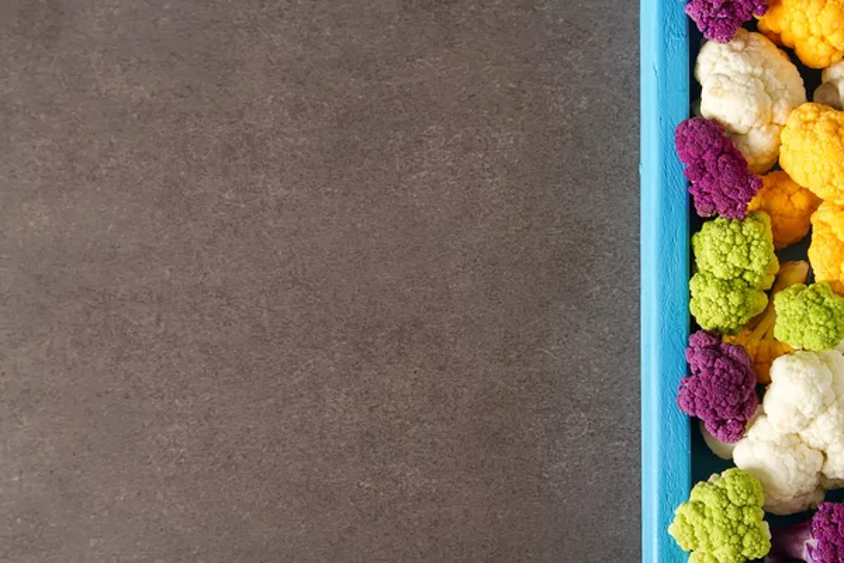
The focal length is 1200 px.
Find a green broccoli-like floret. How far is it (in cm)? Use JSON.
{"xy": [737, 249], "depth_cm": 53.4}
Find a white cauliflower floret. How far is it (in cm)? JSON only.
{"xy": [750, 93], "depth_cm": 53.6}
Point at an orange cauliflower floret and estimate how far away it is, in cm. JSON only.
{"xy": [785, 207], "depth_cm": 55.1}
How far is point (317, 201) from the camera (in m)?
0.61
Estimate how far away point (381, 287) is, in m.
0.61
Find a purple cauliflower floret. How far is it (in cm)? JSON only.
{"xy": [719, 386], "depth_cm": 52.9}
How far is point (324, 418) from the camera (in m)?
0.61
